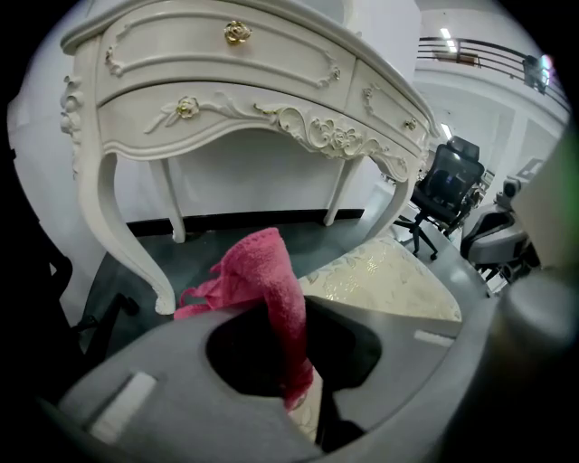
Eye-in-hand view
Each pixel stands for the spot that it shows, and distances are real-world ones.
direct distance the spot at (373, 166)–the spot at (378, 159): 29.5 in.
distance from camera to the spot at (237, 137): 20.0 in.
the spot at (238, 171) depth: 24.0 in.
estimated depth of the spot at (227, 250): 26.5 in.
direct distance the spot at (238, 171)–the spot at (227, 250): 15.9 in.
